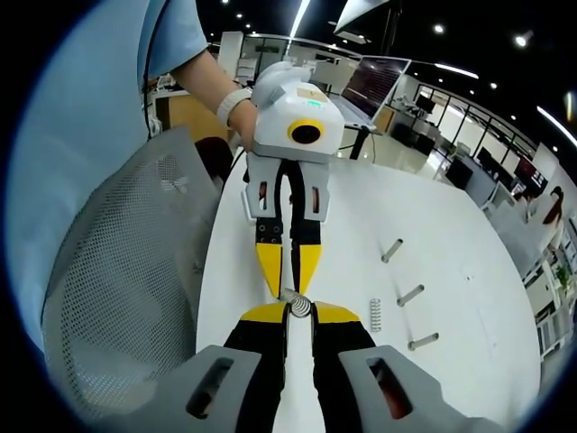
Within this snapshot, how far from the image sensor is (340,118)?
0.119 m

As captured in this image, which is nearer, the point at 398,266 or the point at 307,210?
the point at 307,210

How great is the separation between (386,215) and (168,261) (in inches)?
17.88

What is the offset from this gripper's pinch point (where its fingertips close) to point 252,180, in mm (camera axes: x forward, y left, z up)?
(36, 42, 96)

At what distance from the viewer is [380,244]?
1.157ft

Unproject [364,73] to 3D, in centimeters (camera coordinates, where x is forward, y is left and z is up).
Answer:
(50.4, -24.6, 52.8)

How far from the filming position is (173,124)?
5.241 ft

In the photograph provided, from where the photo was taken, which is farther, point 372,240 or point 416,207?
point 416,207

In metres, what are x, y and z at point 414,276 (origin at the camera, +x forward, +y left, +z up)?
(0.310, -0.230, -0.108)

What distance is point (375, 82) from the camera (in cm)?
43.9

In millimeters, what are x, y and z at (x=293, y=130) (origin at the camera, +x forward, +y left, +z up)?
(122, 2, 63)

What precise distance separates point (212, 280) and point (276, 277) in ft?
0.448

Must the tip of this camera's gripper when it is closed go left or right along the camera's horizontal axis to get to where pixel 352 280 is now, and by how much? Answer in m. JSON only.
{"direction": "right", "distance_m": 0.087}

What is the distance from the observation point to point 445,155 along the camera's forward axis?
150.23 inches

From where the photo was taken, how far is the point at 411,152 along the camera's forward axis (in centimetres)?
361.0

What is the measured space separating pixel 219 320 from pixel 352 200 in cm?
37.2

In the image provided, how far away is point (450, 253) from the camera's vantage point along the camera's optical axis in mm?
377

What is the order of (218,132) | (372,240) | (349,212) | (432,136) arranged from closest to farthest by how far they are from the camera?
(372,240)
(349,212)
(218,132)
(432,136)

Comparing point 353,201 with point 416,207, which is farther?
point 416,207

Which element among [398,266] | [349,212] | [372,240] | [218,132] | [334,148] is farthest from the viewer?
[218,132]

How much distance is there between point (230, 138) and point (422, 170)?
3.311 m

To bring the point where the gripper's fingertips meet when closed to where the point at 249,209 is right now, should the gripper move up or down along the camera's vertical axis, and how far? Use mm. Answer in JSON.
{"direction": "up", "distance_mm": 71}

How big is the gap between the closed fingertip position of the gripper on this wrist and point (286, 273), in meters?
0.152

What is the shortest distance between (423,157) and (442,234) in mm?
4489

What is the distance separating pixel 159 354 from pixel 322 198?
27.3cm

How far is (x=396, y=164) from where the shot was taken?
2.757 meters

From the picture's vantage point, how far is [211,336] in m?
0.189
